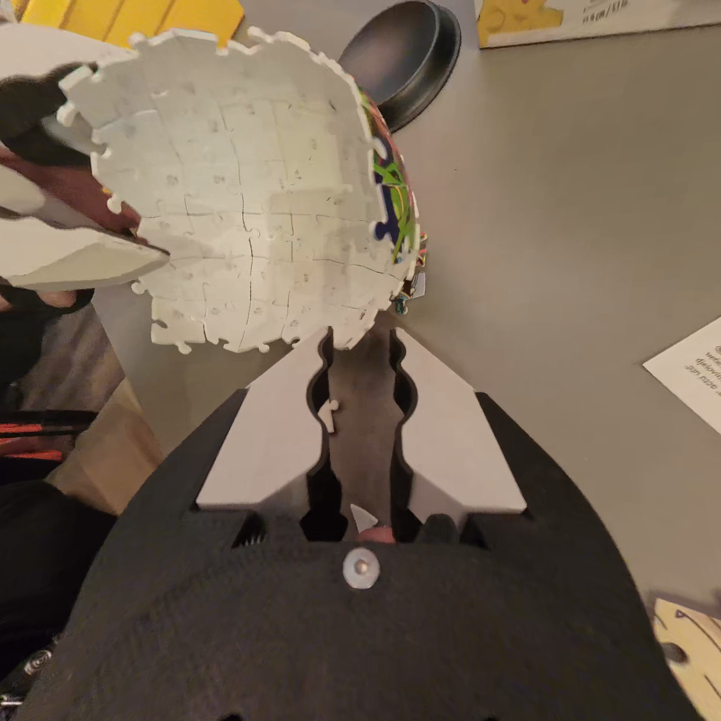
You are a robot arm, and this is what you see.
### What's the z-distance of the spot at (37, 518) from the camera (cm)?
Roughly 21.4 centimetres.

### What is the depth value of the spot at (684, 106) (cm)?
Roughly 11.9 centimetres.

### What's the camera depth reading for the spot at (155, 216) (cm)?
Roughly 14.0 centimetres.

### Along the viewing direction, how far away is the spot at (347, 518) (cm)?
Roughly 15.6 centimetres.

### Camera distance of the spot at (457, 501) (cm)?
Roughly 6.4 centimetres.

